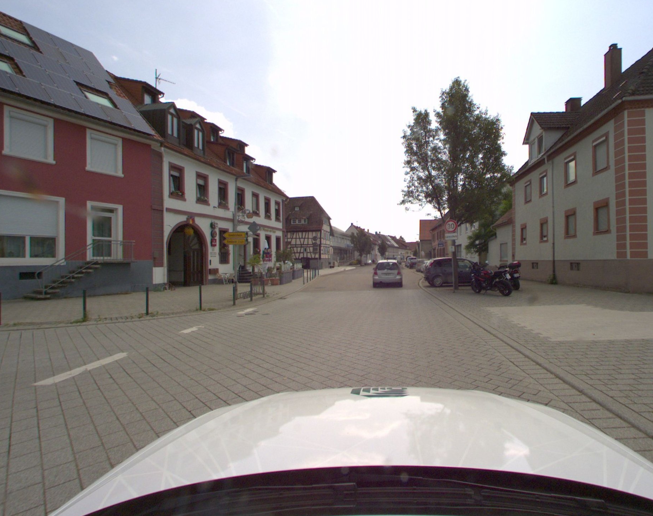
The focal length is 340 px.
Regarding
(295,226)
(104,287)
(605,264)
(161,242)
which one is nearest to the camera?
(605,264)

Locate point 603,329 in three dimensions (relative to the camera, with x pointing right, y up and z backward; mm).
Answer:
(5551, -1427, -6193)

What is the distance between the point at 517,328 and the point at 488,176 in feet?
35.7

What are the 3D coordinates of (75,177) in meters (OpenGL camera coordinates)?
(-10.71, 3.45, -16.76)

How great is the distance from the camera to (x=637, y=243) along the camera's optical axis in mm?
11229

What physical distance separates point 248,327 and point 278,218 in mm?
25966

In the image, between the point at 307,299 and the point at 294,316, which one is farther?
the point at 307,299

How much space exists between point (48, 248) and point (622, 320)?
68.1ft

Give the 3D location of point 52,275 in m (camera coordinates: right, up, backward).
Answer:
(-11.11, -0.73, -16.02)

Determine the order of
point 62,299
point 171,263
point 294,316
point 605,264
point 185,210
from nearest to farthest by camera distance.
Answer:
point 294,316
point 605,264
point 62,299
point 185,210
point 171,263

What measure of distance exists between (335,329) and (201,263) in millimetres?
17621

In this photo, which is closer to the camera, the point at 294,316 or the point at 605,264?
the point at 294,316

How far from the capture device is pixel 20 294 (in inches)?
599

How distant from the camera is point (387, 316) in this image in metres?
9.42

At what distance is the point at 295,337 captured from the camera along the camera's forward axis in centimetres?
708

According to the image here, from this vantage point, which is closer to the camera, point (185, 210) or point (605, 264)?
point (605, 264)

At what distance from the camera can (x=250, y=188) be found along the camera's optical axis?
95.7ft

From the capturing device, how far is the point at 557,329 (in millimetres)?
6457

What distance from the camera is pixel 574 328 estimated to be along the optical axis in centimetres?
649

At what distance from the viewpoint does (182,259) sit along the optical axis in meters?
24.7

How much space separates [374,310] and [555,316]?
5.01 meters

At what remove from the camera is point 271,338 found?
7.11 meters

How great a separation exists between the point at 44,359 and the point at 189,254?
55.3 ft
